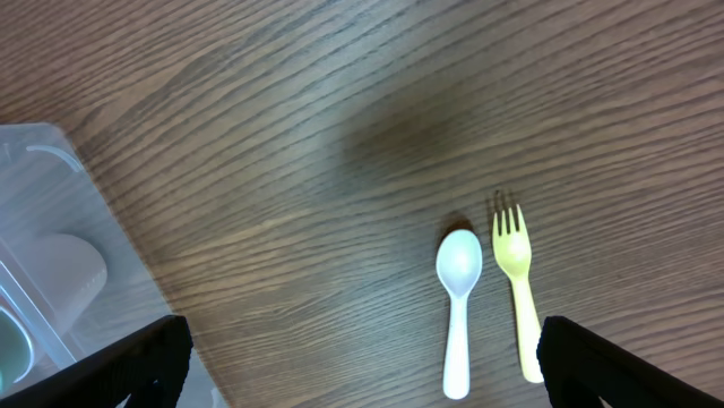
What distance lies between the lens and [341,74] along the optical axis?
0.234 meters

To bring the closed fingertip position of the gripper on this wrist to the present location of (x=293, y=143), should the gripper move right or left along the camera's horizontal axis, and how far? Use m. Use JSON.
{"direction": "left", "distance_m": 0.044}

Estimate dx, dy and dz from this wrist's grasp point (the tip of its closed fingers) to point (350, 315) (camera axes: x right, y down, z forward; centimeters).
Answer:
(-0.7, 5.6, 20.1)

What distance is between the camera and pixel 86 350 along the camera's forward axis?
1.080 ft

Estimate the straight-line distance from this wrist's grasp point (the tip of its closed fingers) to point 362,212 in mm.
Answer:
172

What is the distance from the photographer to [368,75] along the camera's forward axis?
23.3cm

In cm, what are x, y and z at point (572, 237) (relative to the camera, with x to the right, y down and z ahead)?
(15.2, 2.5, 25.9)

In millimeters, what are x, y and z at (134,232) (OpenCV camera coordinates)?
(-175, 24, 284)

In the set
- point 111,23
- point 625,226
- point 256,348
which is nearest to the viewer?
point 111,23

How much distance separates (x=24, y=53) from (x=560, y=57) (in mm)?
347

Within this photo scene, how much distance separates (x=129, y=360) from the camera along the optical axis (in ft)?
0.236

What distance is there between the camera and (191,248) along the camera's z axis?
285mm

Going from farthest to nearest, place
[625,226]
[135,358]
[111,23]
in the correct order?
[625,226] → [111,23] → [135,358]

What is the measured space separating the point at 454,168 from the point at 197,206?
0.188 metres

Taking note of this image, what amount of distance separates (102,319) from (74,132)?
162 mm

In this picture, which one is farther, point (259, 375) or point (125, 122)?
point (259, 375)

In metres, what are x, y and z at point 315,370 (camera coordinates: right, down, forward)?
(-0.038, 0.145, 0.317)

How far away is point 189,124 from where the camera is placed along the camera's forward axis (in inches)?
9.92

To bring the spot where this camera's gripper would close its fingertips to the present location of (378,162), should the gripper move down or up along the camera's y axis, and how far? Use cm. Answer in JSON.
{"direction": "up", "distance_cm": 6.2}

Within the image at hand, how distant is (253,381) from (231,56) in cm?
27.0

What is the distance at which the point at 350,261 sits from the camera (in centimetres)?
27.9

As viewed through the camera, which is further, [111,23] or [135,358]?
[111,23]

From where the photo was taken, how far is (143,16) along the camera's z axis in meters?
0.230

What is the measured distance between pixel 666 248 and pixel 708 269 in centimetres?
3.6

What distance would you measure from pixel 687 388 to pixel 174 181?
28.4cm

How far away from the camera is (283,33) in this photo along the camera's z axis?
0.748 feet
